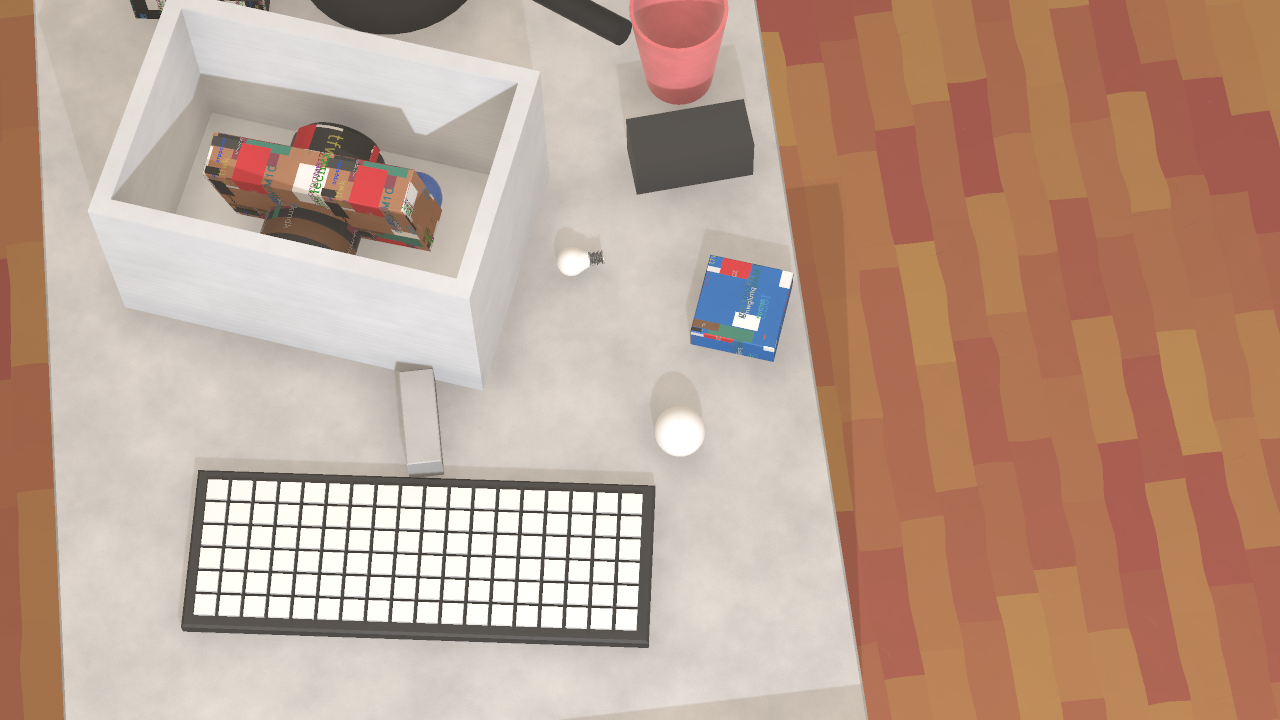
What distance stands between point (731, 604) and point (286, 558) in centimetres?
34.5

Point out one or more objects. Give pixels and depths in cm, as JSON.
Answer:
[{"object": "ball", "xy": [679, 431], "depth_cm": 237.6}]

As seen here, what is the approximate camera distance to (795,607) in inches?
92.73

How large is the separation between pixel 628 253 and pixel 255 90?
12.98 inches

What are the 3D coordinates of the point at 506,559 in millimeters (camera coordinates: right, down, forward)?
(-103, 153, 2357)

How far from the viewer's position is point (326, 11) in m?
2.571

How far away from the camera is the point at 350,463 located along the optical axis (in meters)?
2.410

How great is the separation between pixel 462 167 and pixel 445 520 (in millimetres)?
314

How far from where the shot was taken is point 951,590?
10.057 ft

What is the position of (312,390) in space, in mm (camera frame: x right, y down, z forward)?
(-260, 24, 2437)

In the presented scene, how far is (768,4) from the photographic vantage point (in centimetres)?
334.8

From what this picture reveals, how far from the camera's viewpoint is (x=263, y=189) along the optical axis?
2389mm

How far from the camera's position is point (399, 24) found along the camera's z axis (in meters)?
2.556

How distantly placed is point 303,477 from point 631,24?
1.455 feet

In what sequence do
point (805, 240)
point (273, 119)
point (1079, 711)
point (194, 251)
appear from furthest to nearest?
point (805, 240), point (1079, 711), point (273, 119), point (194, 251)

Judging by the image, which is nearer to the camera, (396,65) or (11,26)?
(396,65)

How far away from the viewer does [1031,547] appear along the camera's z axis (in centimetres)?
308.3

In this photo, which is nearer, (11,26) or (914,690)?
(914,690)
